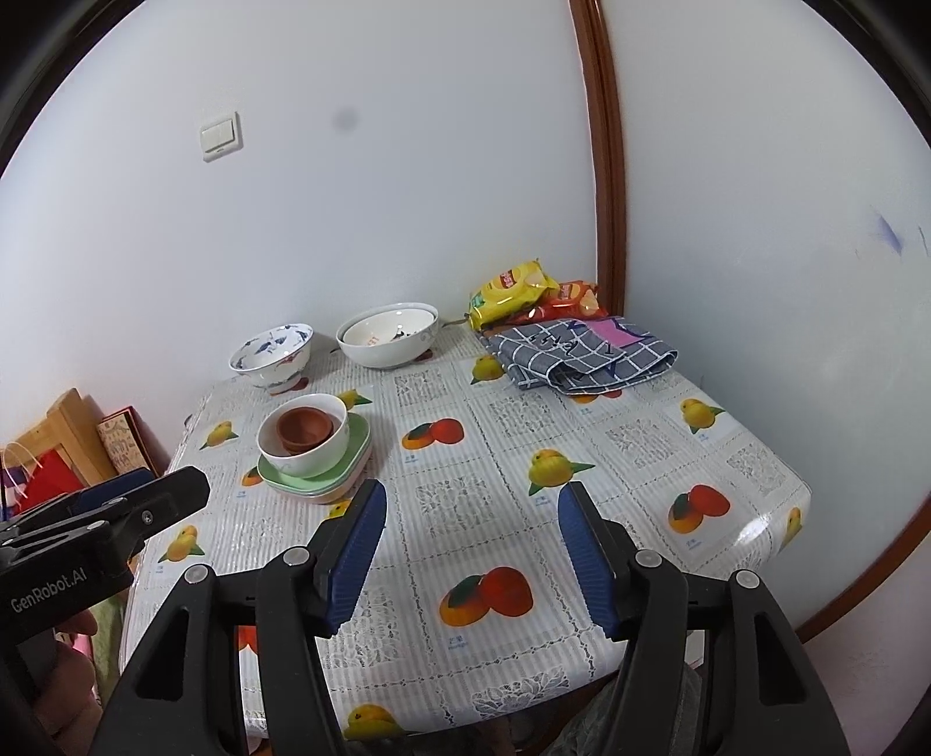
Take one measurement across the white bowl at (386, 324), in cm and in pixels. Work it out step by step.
Physical span ≈ 17.7 cm
Edge pixels: (341, 348), (439, 323)
Span in the image = √((439 − 341)² + (348 − 323)²) = 101 px
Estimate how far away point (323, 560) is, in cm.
7.3
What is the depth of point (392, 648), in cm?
24.6
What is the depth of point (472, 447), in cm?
45.1
